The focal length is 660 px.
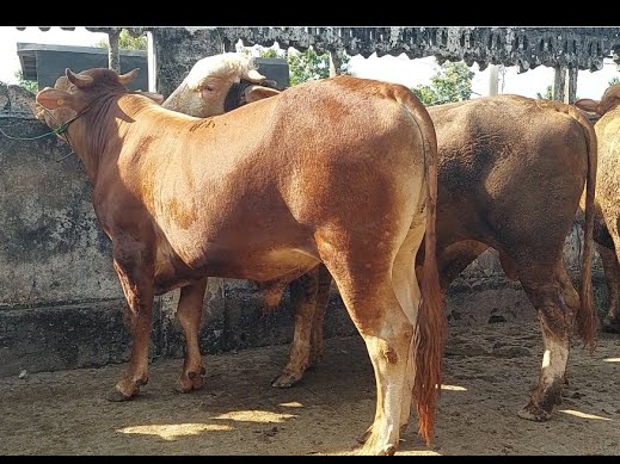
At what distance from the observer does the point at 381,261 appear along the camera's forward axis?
359 centimetres

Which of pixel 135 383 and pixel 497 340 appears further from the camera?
pixel 497 340

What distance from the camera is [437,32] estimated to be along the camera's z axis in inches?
316

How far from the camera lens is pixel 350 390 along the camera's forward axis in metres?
5.04

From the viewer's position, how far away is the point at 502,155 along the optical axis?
4522mm

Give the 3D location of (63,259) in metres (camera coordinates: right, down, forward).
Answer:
(-2.13, 0.24, 5.82)

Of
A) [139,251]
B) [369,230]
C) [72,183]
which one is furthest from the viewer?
[72,183]

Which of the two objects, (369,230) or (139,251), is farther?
(139,251)

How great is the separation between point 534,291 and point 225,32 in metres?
3.92

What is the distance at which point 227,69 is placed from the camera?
563 centimetres

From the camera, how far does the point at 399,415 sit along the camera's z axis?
370 centimetres

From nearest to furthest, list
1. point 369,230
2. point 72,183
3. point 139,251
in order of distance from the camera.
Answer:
point 369,230
point 139,251
point 72,183

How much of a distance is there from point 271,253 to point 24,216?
2.79 m

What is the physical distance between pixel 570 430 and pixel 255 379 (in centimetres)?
242

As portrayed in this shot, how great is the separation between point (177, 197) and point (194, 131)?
485mm

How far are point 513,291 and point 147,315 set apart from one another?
13.4 ft

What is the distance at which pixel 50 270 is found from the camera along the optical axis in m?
5.76

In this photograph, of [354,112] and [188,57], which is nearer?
[354,112]

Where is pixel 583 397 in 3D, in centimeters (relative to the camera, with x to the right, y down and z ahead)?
(200, 122, 478)

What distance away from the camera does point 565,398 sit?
477cm

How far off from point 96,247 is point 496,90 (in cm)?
1316

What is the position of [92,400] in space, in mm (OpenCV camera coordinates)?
(-1589, 1233, 4902)

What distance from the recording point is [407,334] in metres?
3.67
